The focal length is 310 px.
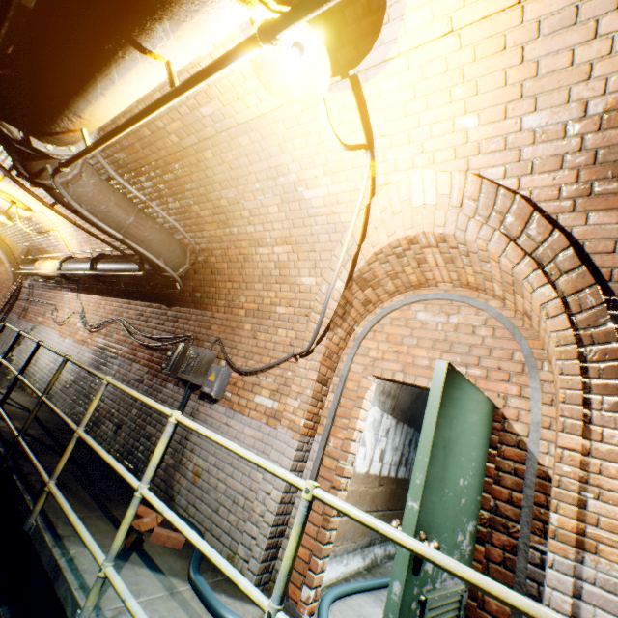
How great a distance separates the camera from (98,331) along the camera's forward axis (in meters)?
6.93

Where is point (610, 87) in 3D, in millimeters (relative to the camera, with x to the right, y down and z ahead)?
(1658, -1218, 1698)

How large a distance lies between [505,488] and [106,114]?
11.7 ft

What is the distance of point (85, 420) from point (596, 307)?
4.20 meters

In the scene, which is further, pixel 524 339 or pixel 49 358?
pixel 49 358

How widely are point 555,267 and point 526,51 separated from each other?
1.32 m

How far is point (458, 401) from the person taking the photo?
6.64ft

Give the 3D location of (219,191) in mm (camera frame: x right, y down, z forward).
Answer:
(-1113, -1462, 3852)

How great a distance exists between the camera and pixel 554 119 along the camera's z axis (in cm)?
189

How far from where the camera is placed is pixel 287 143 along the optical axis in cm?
293

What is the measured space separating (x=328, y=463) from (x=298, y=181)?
2.85 m

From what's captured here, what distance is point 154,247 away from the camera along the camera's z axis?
357 centimetres

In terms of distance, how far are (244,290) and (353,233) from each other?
189 cm

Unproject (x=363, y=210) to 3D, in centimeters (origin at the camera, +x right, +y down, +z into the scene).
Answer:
(50, -91, 284)

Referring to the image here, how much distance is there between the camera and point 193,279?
4992 millimetres

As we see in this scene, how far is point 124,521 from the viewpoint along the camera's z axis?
80.2 inches

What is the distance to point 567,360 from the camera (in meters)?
2.06

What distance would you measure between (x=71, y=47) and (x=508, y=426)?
11.3 feet

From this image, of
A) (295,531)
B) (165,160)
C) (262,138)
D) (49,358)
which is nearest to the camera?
(295,531)

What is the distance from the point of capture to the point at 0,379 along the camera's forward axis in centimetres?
888

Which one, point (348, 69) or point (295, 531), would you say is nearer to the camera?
point (295, 531)

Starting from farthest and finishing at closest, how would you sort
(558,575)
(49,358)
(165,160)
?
(49,358) > (165,160) > (558,575)

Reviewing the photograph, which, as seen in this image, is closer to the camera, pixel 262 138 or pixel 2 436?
pixel 262 138
